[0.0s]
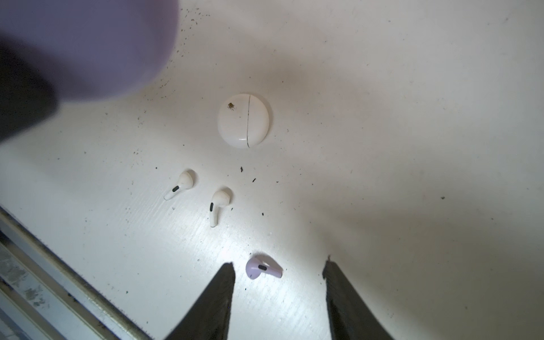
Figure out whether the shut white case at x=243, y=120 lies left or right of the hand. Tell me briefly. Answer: Confirmed: left.
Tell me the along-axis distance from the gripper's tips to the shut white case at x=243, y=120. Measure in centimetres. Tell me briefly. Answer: Roughly 11.1 centimeters ahead of the tips.
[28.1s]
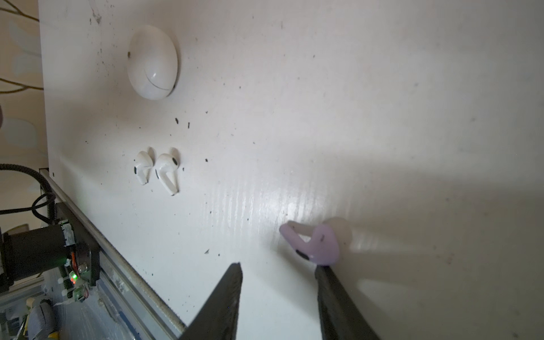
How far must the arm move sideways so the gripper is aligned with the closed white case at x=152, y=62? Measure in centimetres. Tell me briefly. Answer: 8.6 centimeters left, roughly.
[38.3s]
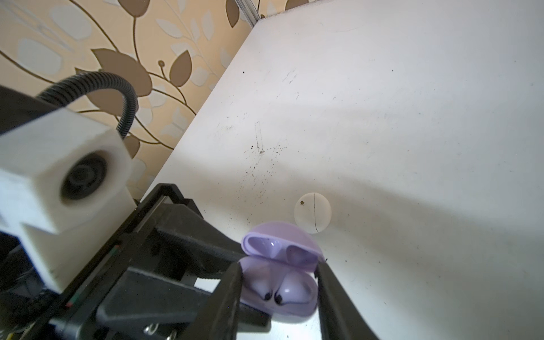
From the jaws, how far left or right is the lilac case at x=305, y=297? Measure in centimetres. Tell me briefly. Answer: Close to 1.4 centimeters right.
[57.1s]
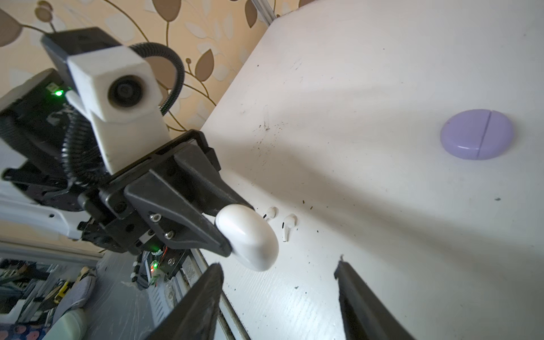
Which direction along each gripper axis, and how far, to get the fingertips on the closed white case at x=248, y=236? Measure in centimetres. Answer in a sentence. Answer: The move is 1.6 centimeters left, 0.1 centimeters up and 2.1 centimeters forward.
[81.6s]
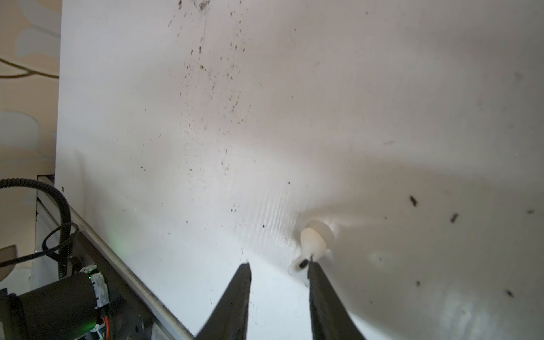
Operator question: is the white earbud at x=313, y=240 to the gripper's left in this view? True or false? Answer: false
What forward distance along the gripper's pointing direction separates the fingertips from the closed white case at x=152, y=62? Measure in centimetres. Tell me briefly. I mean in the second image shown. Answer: About 8.8 centimeters along the axis.
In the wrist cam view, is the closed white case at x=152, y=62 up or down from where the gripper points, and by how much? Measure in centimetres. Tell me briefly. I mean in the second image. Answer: A correction of 8.7 centimeters up.
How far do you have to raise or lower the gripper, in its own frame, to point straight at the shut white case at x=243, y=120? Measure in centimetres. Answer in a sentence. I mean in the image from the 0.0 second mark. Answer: I'd say 4.3 centimeters up.
